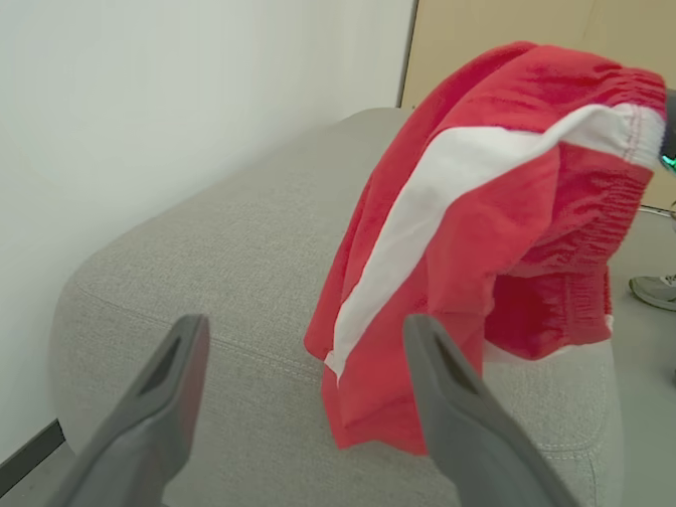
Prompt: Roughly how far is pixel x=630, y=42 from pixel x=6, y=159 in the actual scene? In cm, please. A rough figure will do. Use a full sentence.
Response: The 3D distance between pixel x=630, y=42 and pixel x=6, y=159 comes to 161 cm.

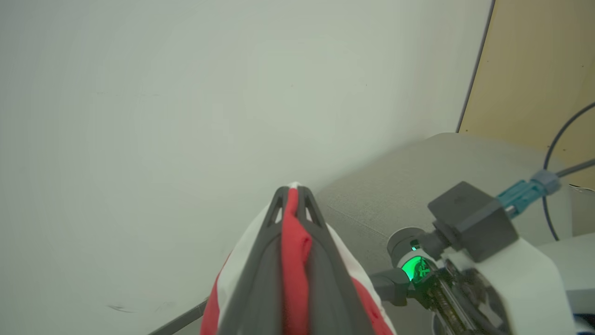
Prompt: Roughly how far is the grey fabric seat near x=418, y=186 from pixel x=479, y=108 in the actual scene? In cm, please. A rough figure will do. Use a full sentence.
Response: The 3D distance between the grey fabric seat near x=418, y=186 and pixel x=479, y=108 comes to 120 cm.

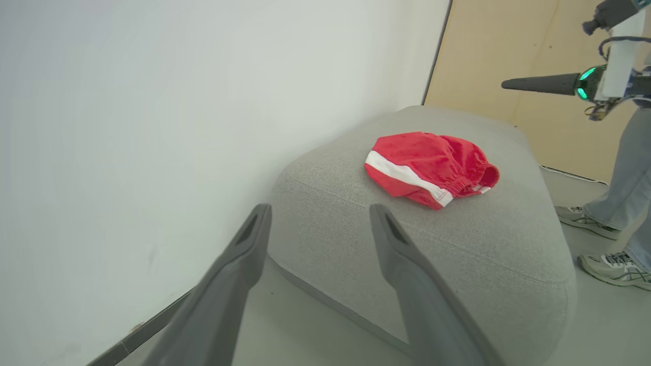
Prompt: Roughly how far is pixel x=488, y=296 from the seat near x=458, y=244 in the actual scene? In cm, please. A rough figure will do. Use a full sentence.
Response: The 3D distance between pixel x=488, y=296 and the seat near x=458, y=244 comes to 8 cm.

